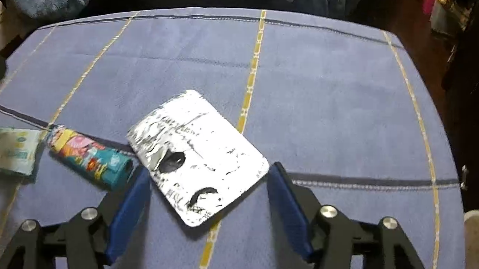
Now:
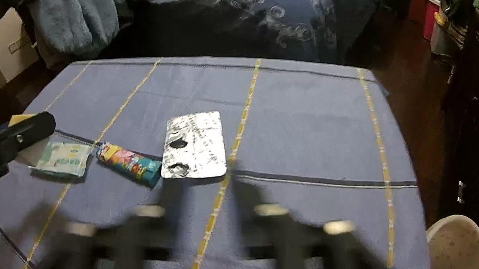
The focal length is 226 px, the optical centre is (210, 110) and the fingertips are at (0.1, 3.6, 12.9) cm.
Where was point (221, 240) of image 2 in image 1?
out of view
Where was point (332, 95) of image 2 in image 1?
[361, 59]
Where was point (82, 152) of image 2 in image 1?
[30, 140]
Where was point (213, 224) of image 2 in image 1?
[210, 254]
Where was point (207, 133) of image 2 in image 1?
[203, 116]
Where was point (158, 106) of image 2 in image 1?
[131, 70]
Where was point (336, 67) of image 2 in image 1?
[359, 26]
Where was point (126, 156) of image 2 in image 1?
[81, 146]
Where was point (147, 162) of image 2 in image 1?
[108, 156]
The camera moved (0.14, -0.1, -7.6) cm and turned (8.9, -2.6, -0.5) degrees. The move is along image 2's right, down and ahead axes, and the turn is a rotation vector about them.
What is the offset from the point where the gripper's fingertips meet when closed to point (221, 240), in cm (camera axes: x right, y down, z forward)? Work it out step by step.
In image 1: out of view, so can't triangulate
Depth by eye ~ 15.2 cm
Right of the camera ~ 0.9 cm
Down from the camera ~ 10.0 cm
Offset = (right, down, depth) - fingertips = (0.9, 10.0, 15.2) - (0.1, 3.6, 12.9) = (0.8, 6.4, 2.3) cm
Between the fingers? no
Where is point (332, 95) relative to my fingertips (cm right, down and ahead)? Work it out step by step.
In image 1: (361, 59)
Lens distortion: too large to triangulate
Depth by eye ~ 25.2 cm
Right of the camera ~ 15.2 cm
Down from the camera ~ -1.9 cm
Offset = (right, down, depth) - fingertips = (15.2, -1.9, 25.2) - (0.1, 3.6, 12.9) = (15.1, -5.5, 12.3) cm
Between the fingers? no
